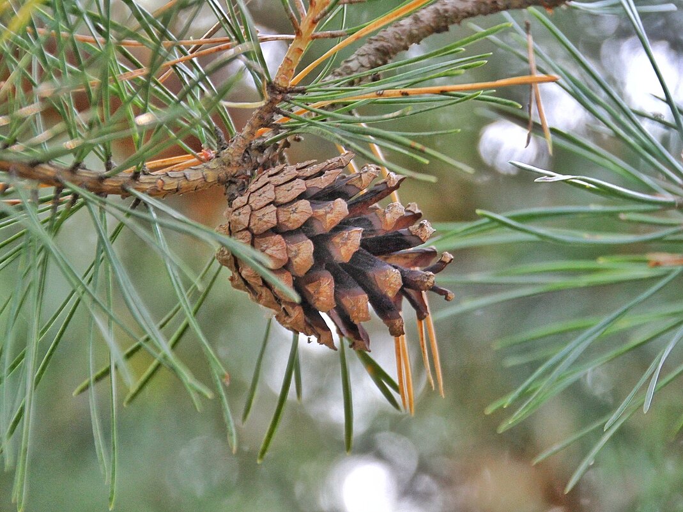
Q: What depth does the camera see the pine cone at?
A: I'd say 18.3 cm.
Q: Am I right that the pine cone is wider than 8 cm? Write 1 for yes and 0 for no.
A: 0
